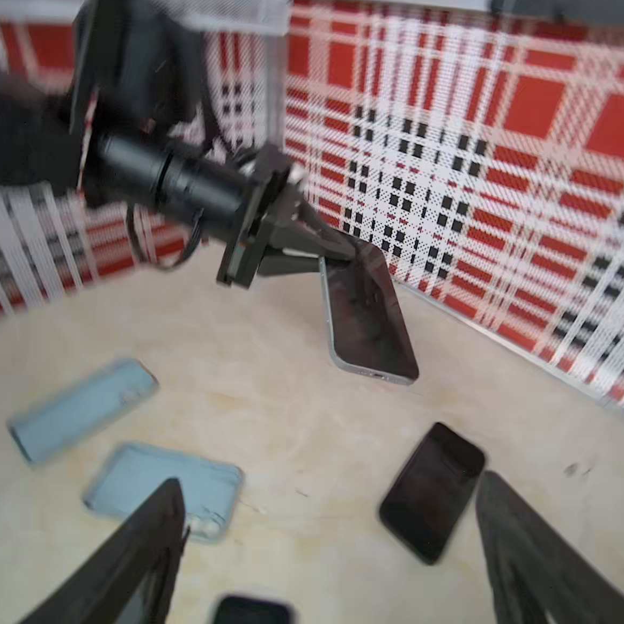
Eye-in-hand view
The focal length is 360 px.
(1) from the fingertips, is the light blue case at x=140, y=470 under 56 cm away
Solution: yes
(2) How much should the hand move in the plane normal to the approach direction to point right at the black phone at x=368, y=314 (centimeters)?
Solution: right 3.4 cm, down 4.8 cm
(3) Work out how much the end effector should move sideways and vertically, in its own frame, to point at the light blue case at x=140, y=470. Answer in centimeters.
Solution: left 20.5 cm, down 25.7 cm
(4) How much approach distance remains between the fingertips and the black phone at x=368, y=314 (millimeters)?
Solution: 176 mm
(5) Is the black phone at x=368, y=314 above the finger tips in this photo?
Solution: yes
